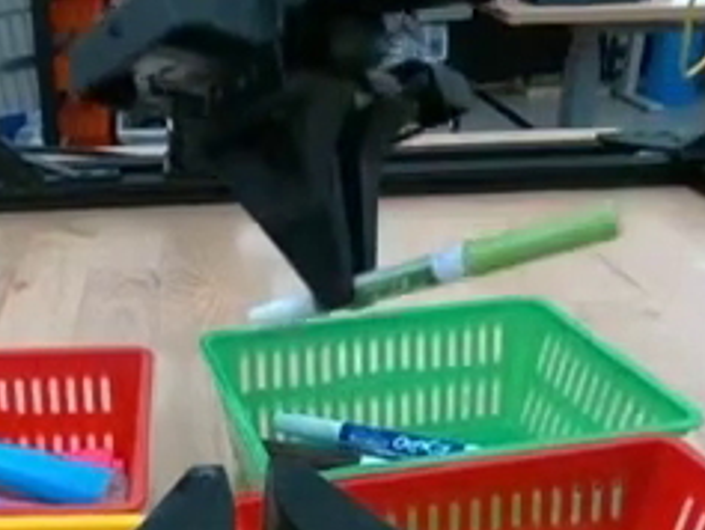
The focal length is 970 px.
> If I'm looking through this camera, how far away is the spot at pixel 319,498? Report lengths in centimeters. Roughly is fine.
9
